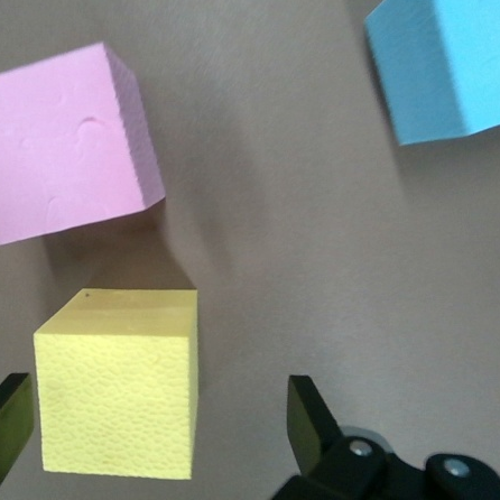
fingertips to the light blue block @ column 456, row 34: 16.5 cm.
the yellow block @ column 118, row 371 camera distance: 16.7 cm.
end-effector offset to the pink block @ column 53, row 130: Left by 3.8 cm; up by 10.0 cm; back by 0.0 cm.
sideways alignment to the yellow block @ column 118, row 371: Left by 1.6 cm.
